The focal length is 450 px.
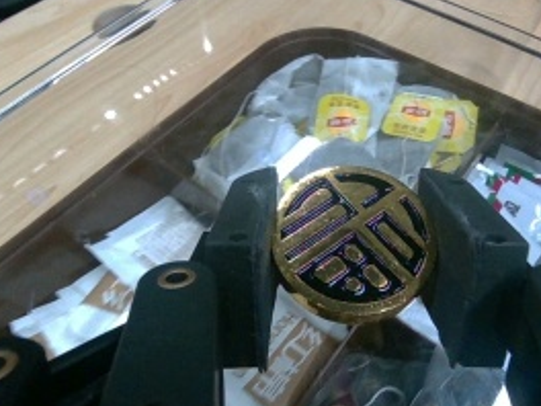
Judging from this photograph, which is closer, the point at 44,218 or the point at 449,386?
the point at 449,386

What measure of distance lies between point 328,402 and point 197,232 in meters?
0.099

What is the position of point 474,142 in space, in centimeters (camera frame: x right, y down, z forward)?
(10.4, -3.1, 21.7)

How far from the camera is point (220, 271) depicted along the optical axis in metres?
0.075

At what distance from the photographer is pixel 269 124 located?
22.5cm

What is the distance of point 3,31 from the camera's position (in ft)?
1.257

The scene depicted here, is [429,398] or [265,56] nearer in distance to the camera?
[429,398]

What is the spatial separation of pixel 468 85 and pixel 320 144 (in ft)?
0.272

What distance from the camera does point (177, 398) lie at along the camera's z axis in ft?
0.166

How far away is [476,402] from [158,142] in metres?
0.170

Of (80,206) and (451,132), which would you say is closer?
(80,206)

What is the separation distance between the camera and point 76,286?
21.1cm

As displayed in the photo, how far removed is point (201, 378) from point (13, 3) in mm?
865

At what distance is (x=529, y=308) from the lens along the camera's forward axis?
0.218 feet

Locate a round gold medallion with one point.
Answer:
(353, 245)

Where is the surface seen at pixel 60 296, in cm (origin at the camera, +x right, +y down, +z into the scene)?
(-9.5, 4.2, 21.1)

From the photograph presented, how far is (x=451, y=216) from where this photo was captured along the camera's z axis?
0.083m

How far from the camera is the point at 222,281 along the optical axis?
0.075 m
